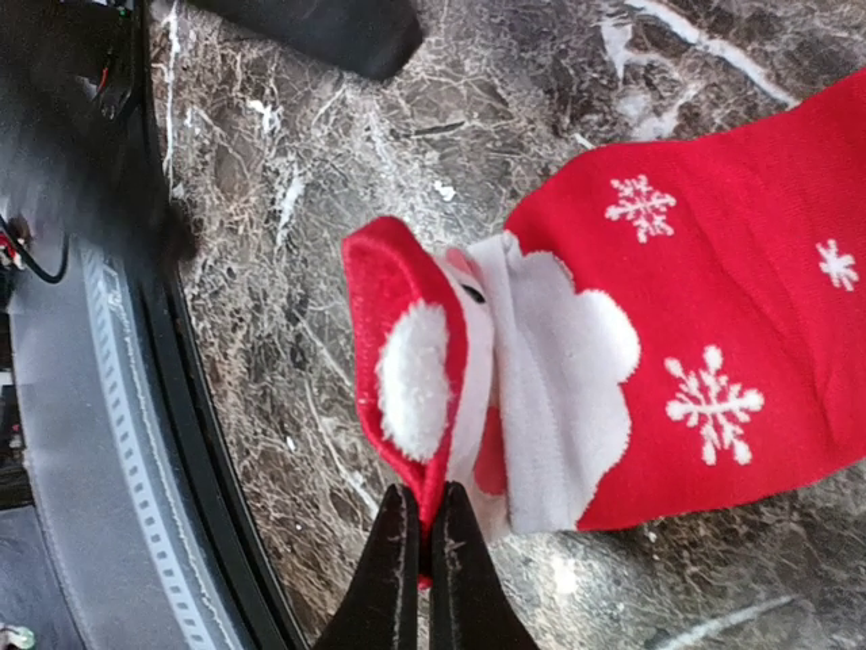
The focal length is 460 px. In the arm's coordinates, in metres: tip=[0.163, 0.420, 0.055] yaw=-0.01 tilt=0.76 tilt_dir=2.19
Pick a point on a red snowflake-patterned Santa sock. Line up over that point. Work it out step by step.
Red snowflake-patterned Santa sock: pixel (642, 355)
Where the gripper would land: (470, 462)
Offset right in the picture ≈ 0.035 m
Offset up in the picture ≈ 0.023 m
Picture right, in the arm's axes = (cos(yaw), sin(yaw)) = (cos(-0.01), sin(-0.01)) = (1.000, -0.010)
Picture up, in the arm's axes = (-sin(yaw), cos(yaw)) = (0.010, 1.000)
Move = offset right * picture right + offset up * picture up = 0.035 * (1.000, -0.010) + 0.023 * (0.010, 1.000) = (0.035, 0.023) m
Goal = tip + move = (0.163, 0.420) + (0.035, 0.023) = (0.198, 0.443) m
Distance to move = sqrt(0.035^2 + 0.023^2) = 0.042 m
Already lined up (within 0.02 m)? 0.042 >= 0.02, so no
